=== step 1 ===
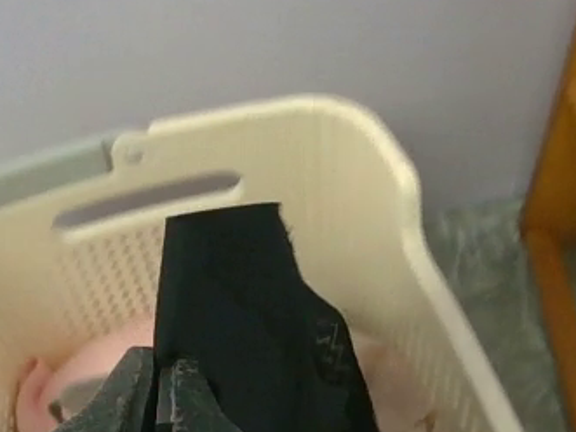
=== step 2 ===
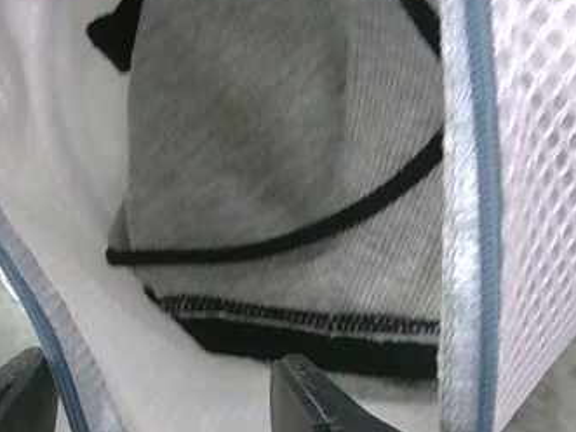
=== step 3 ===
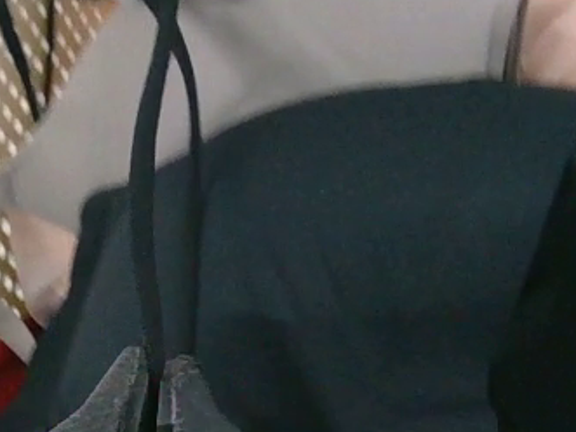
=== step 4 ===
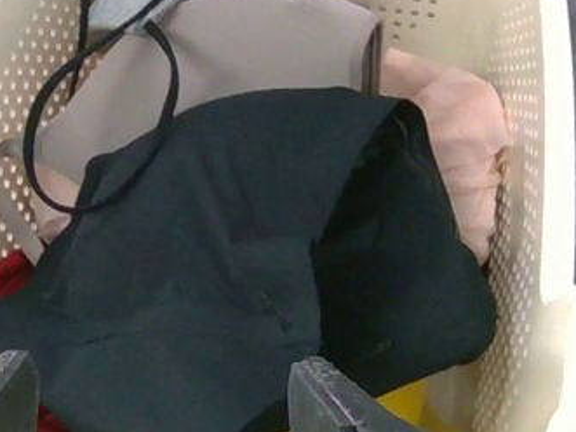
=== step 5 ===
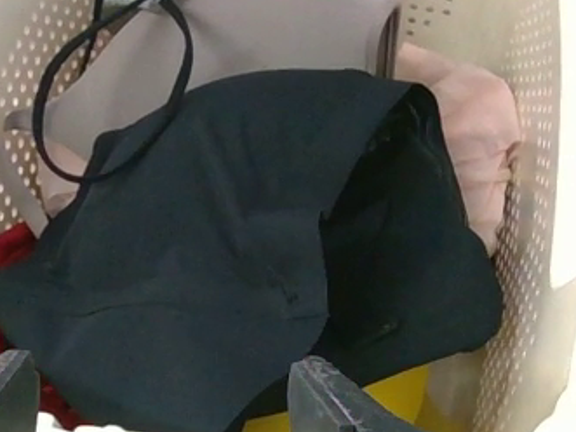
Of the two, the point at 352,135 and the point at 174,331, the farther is the point at 352,135.
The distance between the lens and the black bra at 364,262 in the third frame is 16.9 centimetres.
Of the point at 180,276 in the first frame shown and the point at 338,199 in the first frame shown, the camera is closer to the point at 180,276 in the first frame shown.
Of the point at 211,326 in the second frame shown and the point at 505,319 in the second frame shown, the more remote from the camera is the point at 211,326 in the second frame shown.
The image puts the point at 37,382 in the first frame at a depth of 47.0 centimetres.
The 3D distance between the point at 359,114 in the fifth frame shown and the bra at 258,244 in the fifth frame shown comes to 7.4 centimetres.
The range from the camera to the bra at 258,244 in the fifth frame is 25.1 centimetres.
